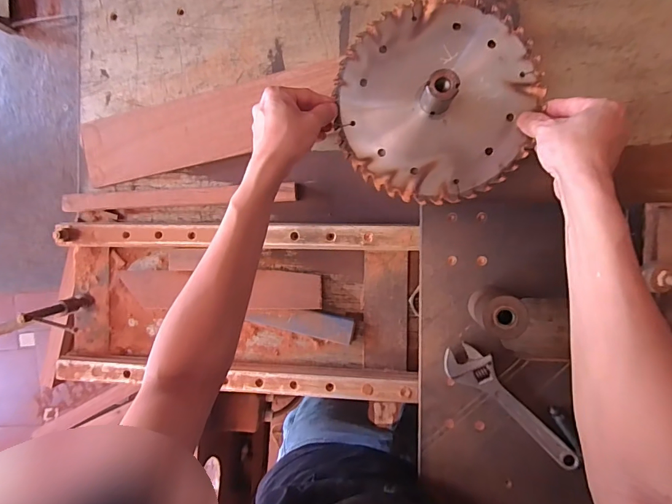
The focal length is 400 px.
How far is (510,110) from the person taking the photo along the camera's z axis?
1.530ft

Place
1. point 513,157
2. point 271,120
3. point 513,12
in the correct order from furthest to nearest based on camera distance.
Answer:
point 513,12 > point 513,157 > point 271,120

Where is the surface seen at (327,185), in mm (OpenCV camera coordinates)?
(-14, -97, 573)

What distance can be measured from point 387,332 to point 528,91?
0.351m

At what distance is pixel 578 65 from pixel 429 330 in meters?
0.401

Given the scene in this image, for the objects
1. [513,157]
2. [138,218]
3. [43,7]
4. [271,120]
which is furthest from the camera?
[43,7]

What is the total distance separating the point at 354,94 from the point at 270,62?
16.8cm

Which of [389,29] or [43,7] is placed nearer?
[389,29]

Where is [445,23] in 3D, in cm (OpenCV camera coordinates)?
(12.7, -26.9, 46.3)

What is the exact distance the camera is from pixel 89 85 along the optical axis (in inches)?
23.08

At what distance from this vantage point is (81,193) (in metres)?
0.590

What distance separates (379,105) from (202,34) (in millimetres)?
304

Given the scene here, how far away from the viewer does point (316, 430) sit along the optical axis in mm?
604

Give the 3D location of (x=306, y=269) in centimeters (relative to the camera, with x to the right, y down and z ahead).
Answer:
(-4.5, 2.4, 58.3)

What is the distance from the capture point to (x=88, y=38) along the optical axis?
0.582 m

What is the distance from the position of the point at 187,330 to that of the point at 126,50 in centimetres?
47.4

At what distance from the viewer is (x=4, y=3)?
1384mm

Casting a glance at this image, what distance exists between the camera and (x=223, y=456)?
102.5 cm

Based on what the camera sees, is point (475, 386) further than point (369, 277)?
No

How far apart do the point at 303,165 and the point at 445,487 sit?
18.45 inches

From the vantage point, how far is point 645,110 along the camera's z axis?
1.717 feet

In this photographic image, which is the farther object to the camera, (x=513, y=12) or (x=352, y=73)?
(x=513, y=12)

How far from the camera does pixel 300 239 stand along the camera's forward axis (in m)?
0.548
